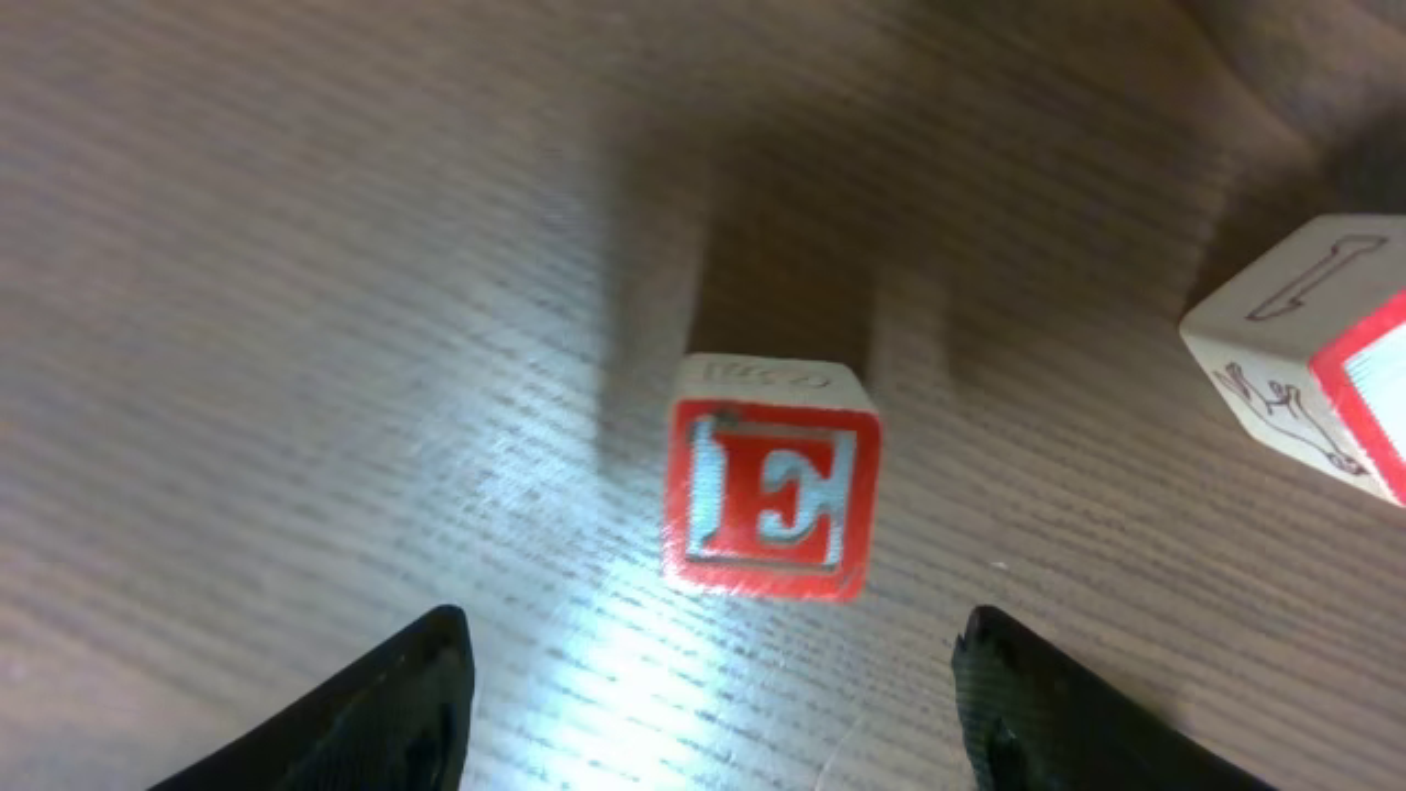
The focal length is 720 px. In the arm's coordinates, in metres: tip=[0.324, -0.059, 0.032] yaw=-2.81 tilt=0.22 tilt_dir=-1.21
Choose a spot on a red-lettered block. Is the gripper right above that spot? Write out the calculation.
Red-lettered block: at (774, 418)
Where the gripper would land: (702, 600)
Gap right in the image ≈ 0.009 m
Gap up in the image ≈ 0.030 m
Image right, in the arm's axes = (cos(yaw), sin(yaw)) = (cos(-2.81), sin(-2.81)) = (-0.946, -0.326)
Image up, in the arm's axes = (-sin(yaw), cos(yaw)) = (0.326, -0.946)
Move = gap right × image right + gap up × image up = 0.009 × (-0.946, -0.326) + 0.030 × (0.326, -0.946) = (0.001, -0.031) m
Goal = tip + move = (0.324, -0.059) + (0.001, -0.031) = (0.325, -0.090) m
Distance to move = √(0.001² + (-0.031)²) = 0.031 m
Lined up (within 0.02 m)? 0.031 ≥ 0.02, so no
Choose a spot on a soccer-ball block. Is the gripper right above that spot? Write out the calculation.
Soccer-ball block: at (1297, 337)
Where the gripper would land: (702, 600)
Gap right in the image ≈ 0.084 m
Gap up in the image ≈ 0.041 m
Image right, in the arm's axes = (cos(yaw), sin(yaw)) = (cos(-2.81), sin(-2.81)) = (-0.946, -0.326)
Image up, in the arm's axes = (-sin(yaw), cos(yaw)) = (0.326, -0.946)
Move = gap right × image right + gap up × image up = 0.084 × (-0.946, -0.326) + 0.041 × (0.326, -0.946) = (-0.066, -0.066) m
Goal = tip + move = (0.324, -0.059) + (-0.066, -0.066) = (0.258, -0.125) m
Distance to move = √((-0.066)² + (-0.066)²) = 0.093 m
Lined up (within 0.02 m)? 0.093 ≥ 0.02, so no
